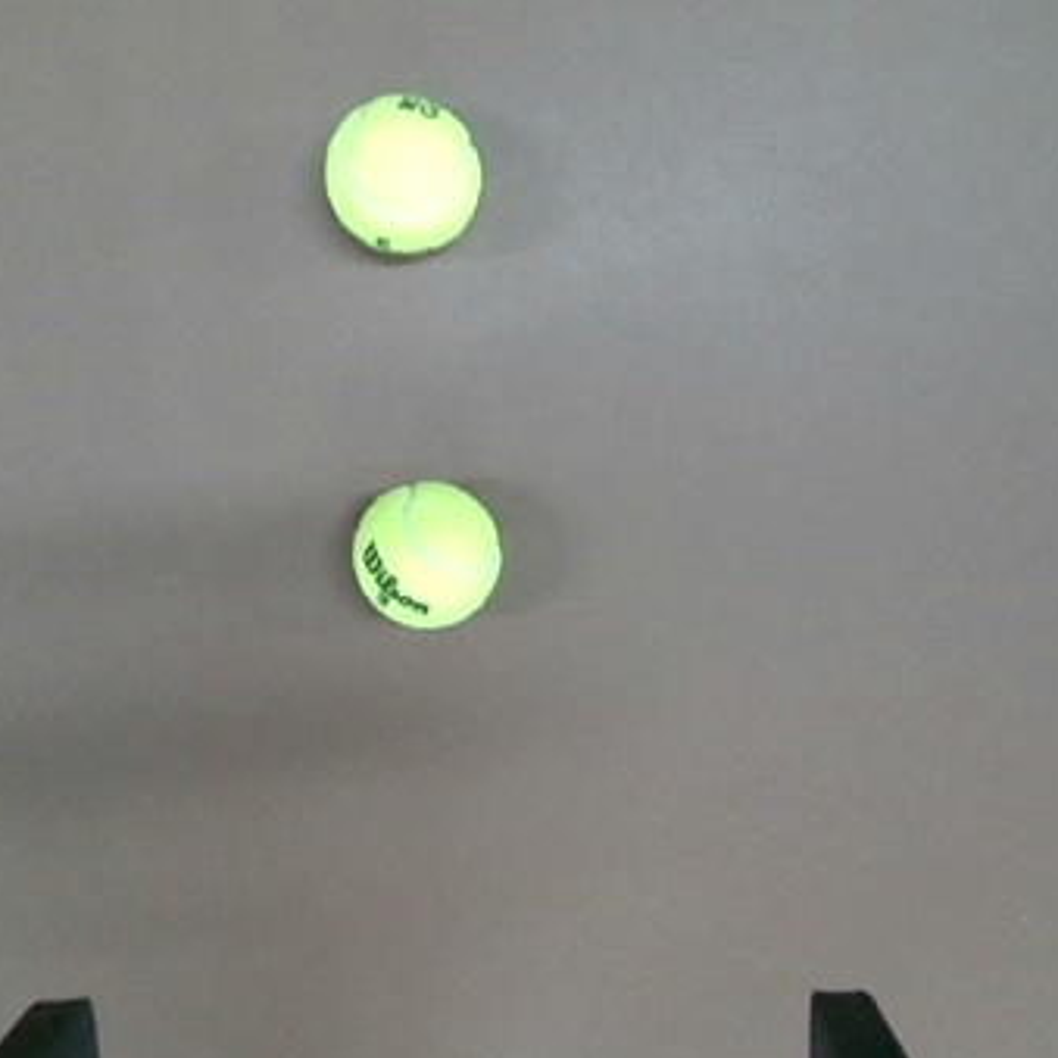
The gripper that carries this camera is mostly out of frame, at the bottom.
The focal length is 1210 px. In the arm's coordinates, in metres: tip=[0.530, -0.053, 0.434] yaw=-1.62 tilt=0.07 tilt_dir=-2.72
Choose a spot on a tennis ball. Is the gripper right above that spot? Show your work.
Tennis ball: at (426, 541)
Going straight down, the gripper lands at: (473, 557)
Offset right in the picture ≈ -0.021 m
Offset up in the picture ≈ 0.008 m
Picture right, in the arm's axes = (cos(yaw), sin(yaw)) = (cos(-1.62), sin(-1.62)) = (-0.049, -0.999)
Picture up, in the arm's axes = (-sin(yaw), cos(yaw)) = (0.999, -0.049)
Move = offset right * picture right + offset up * picture up = -0.021 * (-0.049, -0.999) + 0.008 * (0.999, -0.049) = (0.009, 0.021) m
Goal = tip + move = (0.530, -0.053) + (0.009, 0.021) = (0.539, -0.032) m
Length of the move = sqrt(0.009^2 + 0.021^2) = 0.023 m
Lined up (within 0.02 m)? 0.023 >= 0.02, so no
